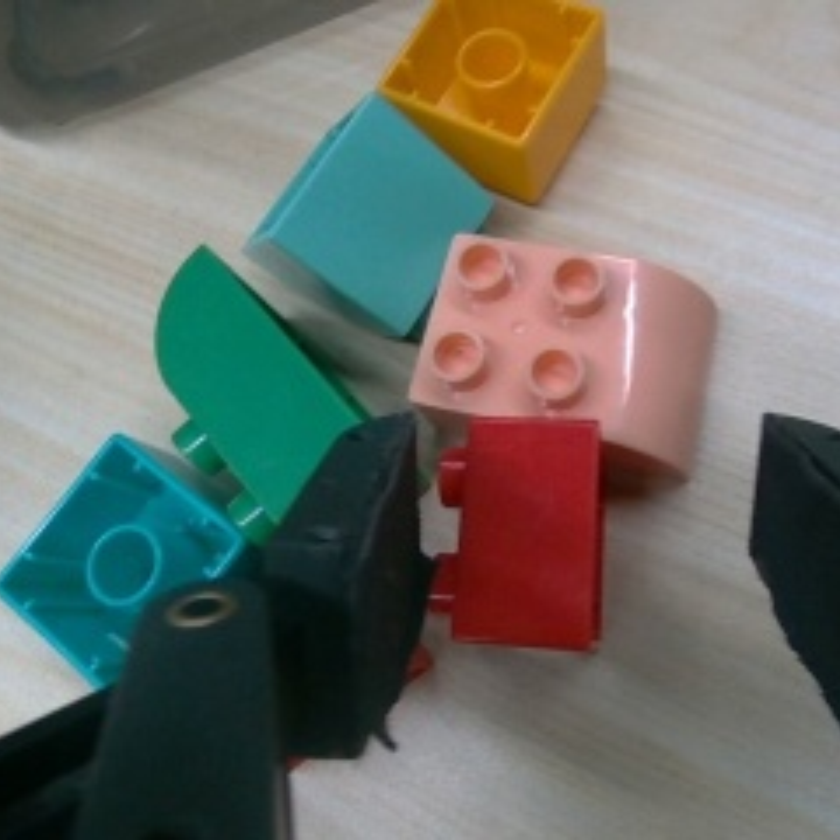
[request] If this picture were rotated 90 degrees clockwise, which of the glossy red brick @ (530, 533) or the rounded pink studded brick @ (565, 362) would be further left?
[reply] the glossy red brick
[request] Viewing this photo on a small screen that starts at the top and scrolls down, which of the glossy red brick @ (530, 533) or the rounded pink studded brick @ (565, 362) comes into view first?
[reply] the rounded pink studded brick
